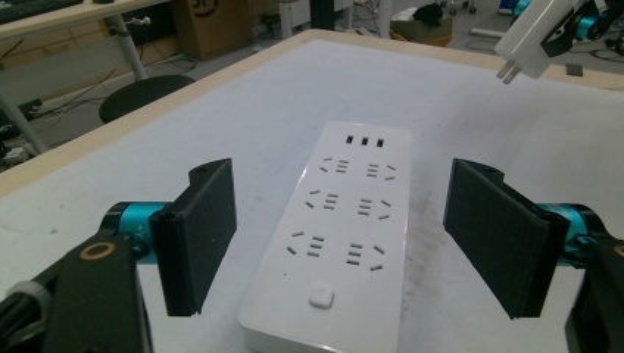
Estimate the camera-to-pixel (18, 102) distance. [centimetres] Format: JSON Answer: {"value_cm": 139.9}
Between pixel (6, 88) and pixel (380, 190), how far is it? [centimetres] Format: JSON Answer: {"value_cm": 178.6}
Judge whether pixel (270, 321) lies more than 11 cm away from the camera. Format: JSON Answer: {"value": true}
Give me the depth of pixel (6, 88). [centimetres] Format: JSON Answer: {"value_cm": 134.9}
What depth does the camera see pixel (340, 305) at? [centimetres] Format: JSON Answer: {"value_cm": 17.5}
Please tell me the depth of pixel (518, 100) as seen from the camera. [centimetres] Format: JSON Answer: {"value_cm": 39.7}
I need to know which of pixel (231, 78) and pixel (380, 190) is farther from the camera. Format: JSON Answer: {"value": "pixel (231, 78)"}
